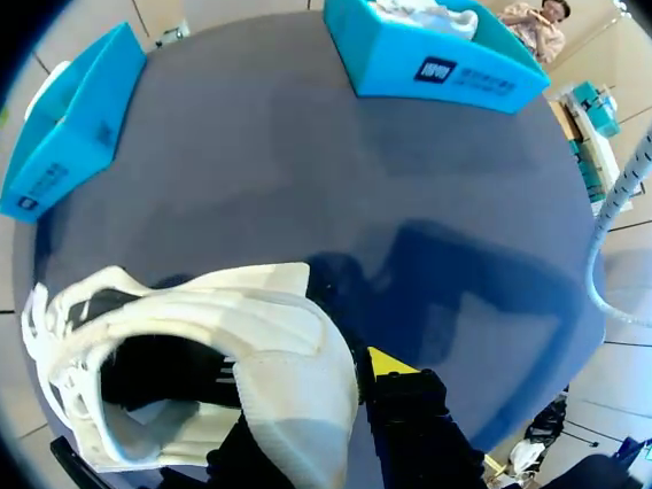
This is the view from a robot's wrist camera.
- Which is more close to camera, point (518, 138) or point (455, 288)?
= point (455, 288)
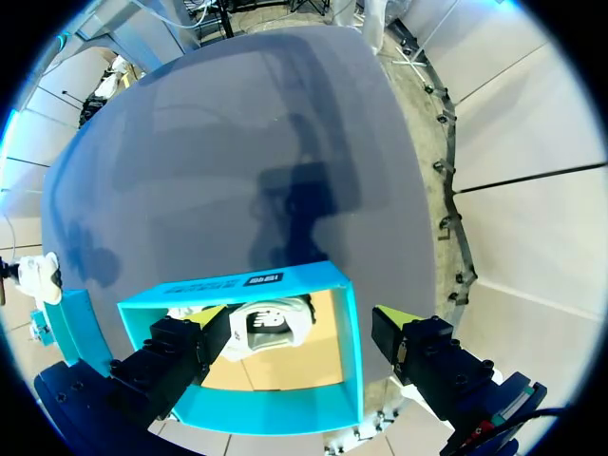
- Which is more close to camera, point (434, 155) or point (300, 330)?
= point (300, 330)
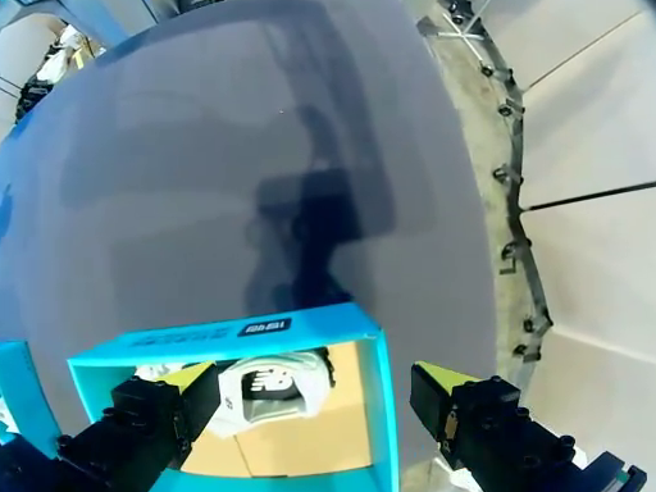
- Which is more close to camera, point (481, 94) or point (392, 187)?
= point (392, 187)
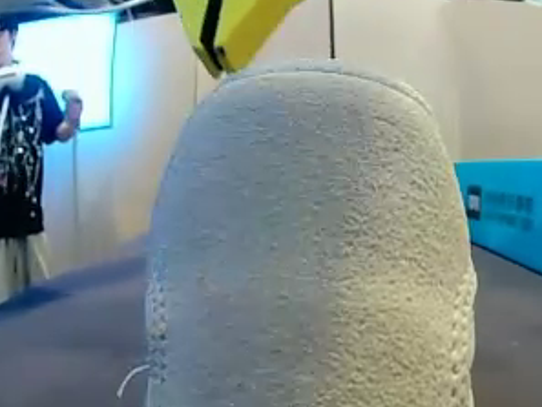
- Which is more close to camera, point (168, 260) or point (239, 41)?
= point (168, 260)
